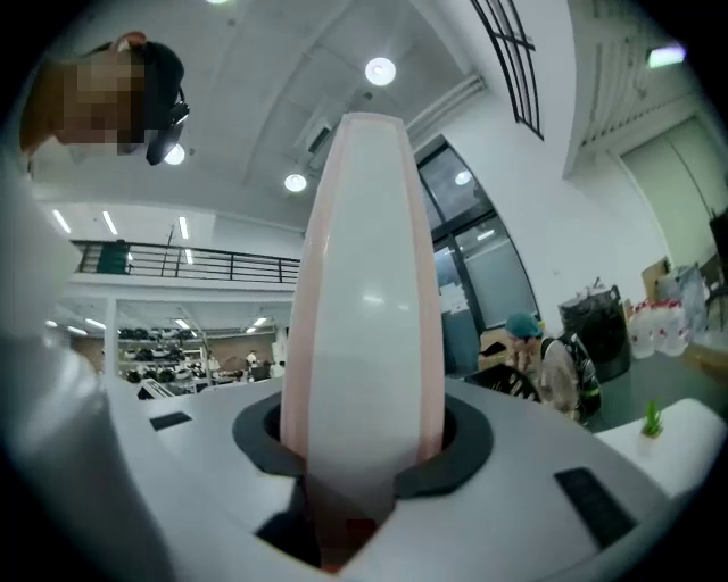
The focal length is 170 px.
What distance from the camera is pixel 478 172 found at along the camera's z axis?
2334mm

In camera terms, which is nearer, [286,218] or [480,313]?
[480,313]

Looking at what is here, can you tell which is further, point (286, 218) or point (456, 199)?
point (286, 218)

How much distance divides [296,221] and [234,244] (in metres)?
2.198

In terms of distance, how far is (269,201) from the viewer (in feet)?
15.617

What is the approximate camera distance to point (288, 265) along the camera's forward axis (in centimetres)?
474.2

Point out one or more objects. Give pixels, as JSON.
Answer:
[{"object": "folder", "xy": [364, 262]}]

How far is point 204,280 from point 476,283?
17.615ft

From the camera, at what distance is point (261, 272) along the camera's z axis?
162.80 inches

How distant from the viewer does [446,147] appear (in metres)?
2.948

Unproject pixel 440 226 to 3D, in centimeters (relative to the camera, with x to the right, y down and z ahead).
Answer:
(149.9, -113.9, 309.7)

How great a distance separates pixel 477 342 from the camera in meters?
2.605

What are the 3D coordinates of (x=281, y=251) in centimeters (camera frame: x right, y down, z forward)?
(-245.8, -99.2, 478.8)

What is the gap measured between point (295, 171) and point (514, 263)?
568.2 cm

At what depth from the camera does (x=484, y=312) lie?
2570mm

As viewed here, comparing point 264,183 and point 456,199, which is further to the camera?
point 264,183

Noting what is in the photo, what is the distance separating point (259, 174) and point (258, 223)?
4.752 ft

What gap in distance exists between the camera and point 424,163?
3370 millimetres
